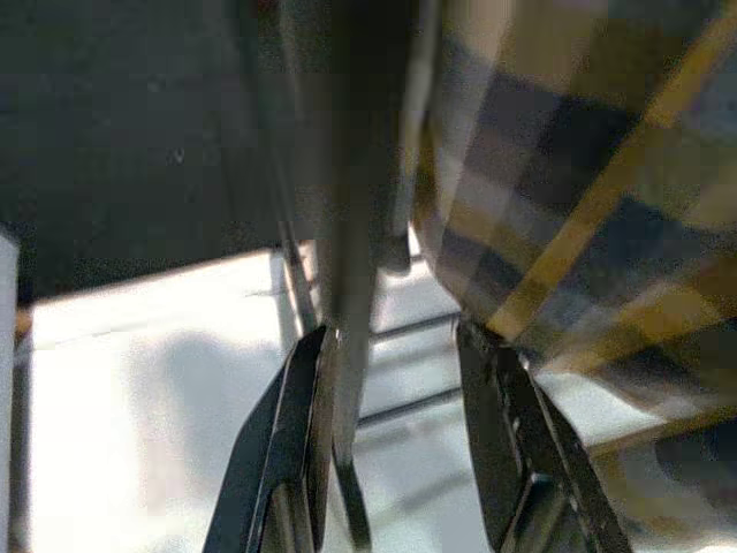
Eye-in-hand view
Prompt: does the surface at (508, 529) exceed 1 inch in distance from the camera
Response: yes

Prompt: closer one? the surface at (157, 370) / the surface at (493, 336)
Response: the surface at (493, 336)

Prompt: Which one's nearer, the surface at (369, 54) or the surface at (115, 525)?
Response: the surface at (369, 54)

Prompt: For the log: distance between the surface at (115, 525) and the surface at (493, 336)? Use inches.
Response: about 27.6 inches

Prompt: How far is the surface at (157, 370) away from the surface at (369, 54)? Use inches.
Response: about 28.8 inches

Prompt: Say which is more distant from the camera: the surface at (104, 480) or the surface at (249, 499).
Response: the surface at (104, 480)

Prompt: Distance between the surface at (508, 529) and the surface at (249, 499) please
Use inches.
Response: about 1.9 inches

